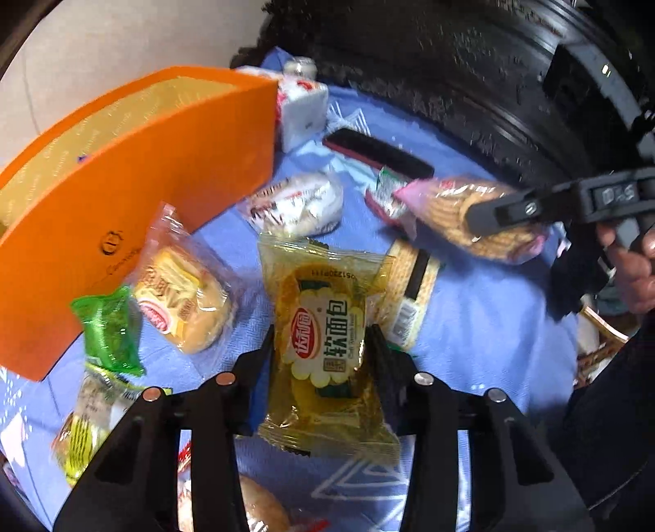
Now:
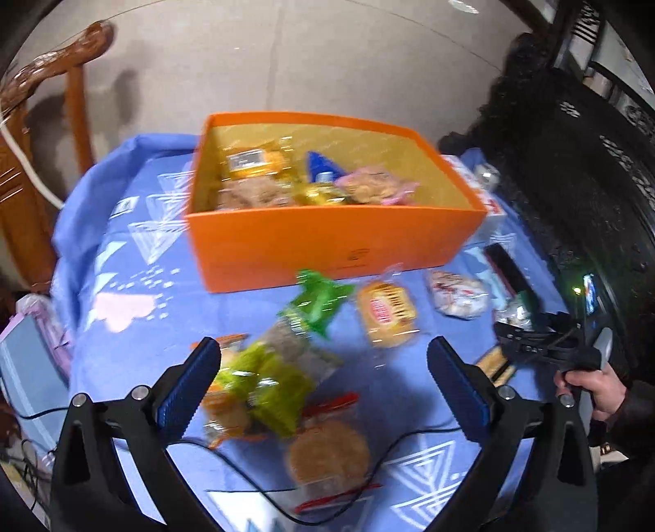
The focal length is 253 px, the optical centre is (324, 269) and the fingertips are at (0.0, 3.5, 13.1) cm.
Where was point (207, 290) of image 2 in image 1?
[37, 379]
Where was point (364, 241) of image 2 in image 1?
[104, 220]
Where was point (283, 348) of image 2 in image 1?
[92, 414]
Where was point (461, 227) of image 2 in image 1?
[246, 121]
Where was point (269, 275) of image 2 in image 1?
[60, 328]
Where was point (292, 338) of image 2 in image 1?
[95, 397]
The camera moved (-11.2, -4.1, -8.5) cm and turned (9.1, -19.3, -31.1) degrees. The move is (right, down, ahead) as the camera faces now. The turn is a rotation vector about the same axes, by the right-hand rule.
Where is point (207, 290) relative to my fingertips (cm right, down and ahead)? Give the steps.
Match in image 1: (37, 379)
Lens distortion: too large to triangulate
Depth by eye ≈ 25.0 cm
Right of the camera ≈ -12.5 cm
Down from the camera ≈ 2.3 cm
From the fingertips = (right, down, depth) - fingertips = (-12.5, 2.3, 25.0) - (0.0, 3.5, 13.1) = (-12.5, -1.2, 11.9) cm
Would the fingertips close on that exact spot? no
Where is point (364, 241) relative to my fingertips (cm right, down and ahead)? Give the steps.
Match in image 1: (104, 220)
Lens distortion: too large to triangulate
Depth by eye ≈ 24.5 cm
Right of the camera = (x - centre x) × depth / focal length = (364 - 324) × 24.5 / 253 = 3.9 cm
Down from the camera = (y - centre y) × depth / focal length = (241 - 269) × 24.5 / 253 = -2.7 cm
From the fingertips = (right, down, depth) - fingertips = (3.9, -2.7, 24.5) - (0.0, 3.5, 13.1) = (3.9, -6.2, 11.4) cm
Would the fingertips close on that exact spot? no
